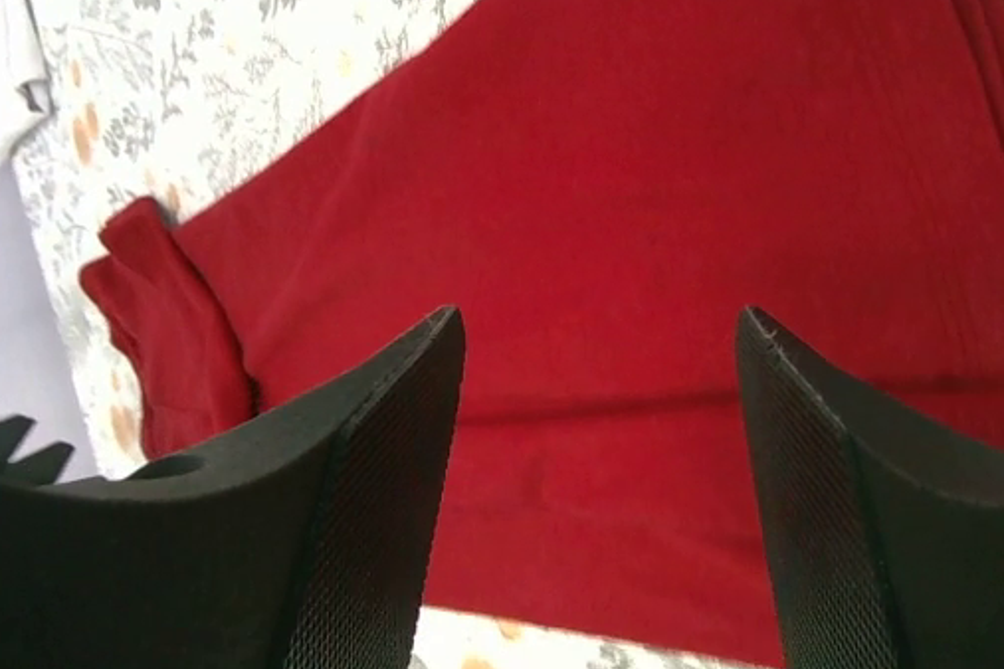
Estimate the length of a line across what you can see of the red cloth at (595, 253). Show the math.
Real span ~ 21.1 cm
Edges: (476, 4), (773, 623)
Apparent span = sqrt((773 - 476)**2 + (623 - 4)**2) = 687 px
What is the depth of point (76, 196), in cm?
63.3
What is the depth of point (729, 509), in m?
0.22
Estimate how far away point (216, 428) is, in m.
0.43
